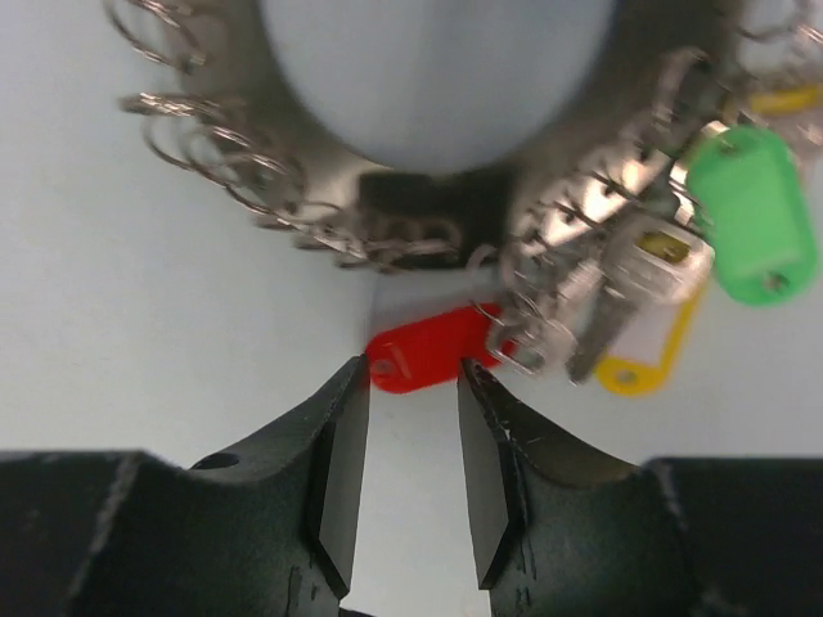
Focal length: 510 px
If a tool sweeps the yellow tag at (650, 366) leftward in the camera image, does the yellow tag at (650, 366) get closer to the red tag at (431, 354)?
yes
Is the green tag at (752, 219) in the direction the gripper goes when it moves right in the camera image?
yes
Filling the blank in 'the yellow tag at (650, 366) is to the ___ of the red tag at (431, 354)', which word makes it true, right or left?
right
